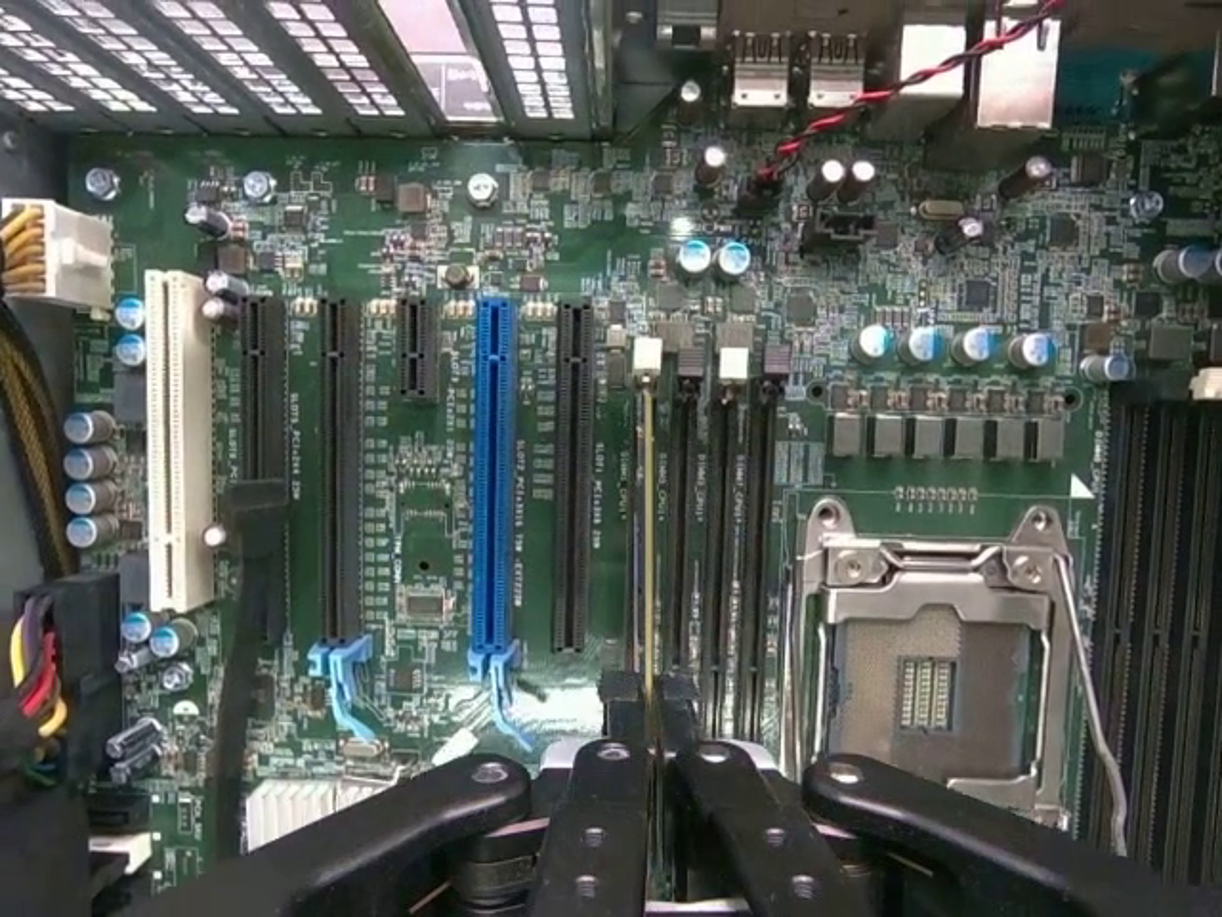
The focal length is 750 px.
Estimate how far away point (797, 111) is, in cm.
18.8
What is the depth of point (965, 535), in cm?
19.8
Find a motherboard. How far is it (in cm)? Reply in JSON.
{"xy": [587, 415], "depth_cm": 19.4}
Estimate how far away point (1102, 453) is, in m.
0.196
